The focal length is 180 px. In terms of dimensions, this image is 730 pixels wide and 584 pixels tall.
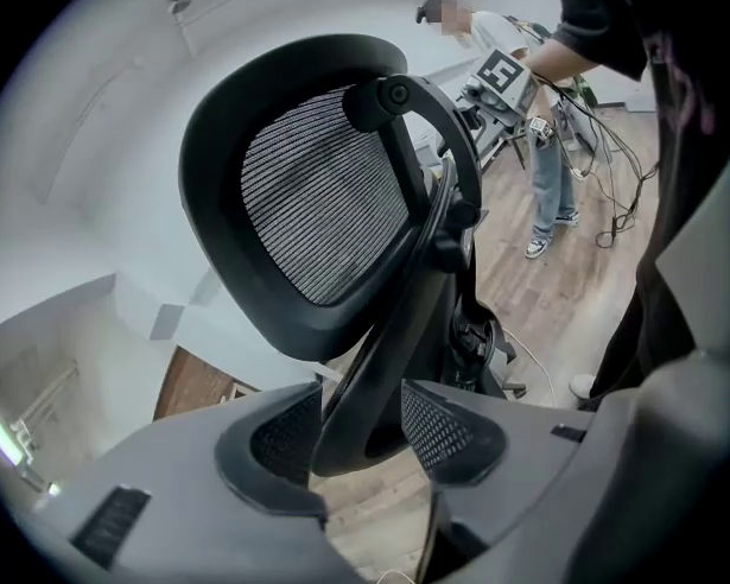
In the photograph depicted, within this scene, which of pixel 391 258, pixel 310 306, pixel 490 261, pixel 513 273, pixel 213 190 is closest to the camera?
pixel 213 190

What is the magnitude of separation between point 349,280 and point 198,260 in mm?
1611

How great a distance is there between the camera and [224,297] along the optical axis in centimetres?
133.3

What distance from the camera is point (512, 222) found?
49.95 inches

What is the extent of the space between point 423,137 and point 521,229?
1.19 metres

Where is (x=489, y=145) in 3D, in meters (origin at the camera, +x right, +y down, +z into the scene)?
(2.028, -2.369, 2.071)

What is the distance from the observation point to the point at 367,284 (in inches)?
5.29

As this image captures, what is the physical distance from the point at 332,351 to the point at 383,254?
0.09 metres

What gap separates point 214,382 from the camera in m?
1.51

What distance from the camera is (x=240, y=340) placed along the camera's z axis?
4.515ft

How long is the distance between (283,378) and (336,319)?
191.6cm

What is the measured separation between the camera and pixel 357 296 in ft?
0.43

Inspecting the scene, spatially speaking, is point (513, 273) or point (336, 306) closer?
point (336, 306)

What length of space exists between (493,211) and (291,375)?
104.00 inches

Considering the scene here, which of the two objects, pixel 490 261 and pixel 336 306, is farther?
pixel 490 261

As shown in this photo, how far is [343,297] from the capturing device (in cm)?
12.8

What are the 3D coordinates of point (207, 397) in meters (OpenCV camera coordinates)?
(-1.873, 1.260, 1.519)

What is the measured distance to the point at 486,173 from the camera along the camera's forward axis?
6.413 feet

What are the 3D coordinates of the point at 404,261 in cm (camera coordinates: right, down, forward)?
(3.3, -2.6, 14.8)

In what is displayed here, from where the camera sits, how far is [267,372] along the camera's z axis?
1.54m

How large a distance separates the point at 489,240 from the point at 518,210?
0.45 m

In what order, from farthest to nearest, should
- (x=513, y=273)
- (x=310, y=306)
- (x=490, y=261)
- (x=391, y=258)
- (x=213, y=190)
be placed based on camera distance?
1. (x=490, y=261)
2. (x=513, y=273)
3. (x=391, y=258)
4. (x=310, y=306)
5. (x=213, y=190)
